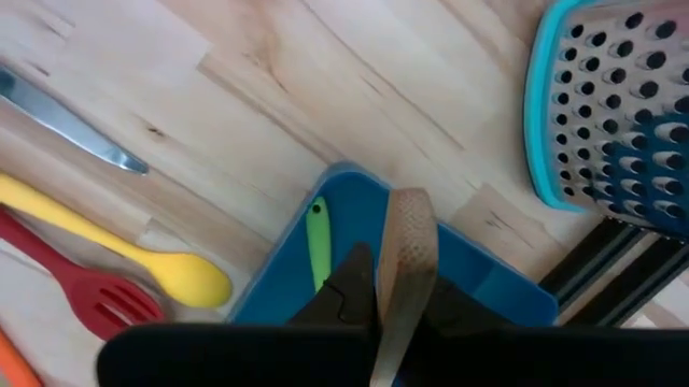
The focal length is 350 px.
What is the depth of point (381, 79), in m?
0.240
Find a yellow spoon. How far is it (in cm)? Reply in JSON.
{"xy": [195, 283], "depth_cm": 27.4}
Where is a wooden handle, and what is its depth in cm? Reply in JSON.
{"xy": [407, 264], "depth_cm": 6.1}
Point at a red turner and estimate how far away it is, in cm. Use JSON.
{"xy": [111, 304], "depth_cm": 27.0}
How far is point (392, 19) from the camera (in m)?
0.229
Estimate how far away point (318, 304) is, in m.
0.065
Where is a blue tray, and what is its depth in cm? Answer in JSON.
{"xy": [281, 290], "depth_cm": 28.5}
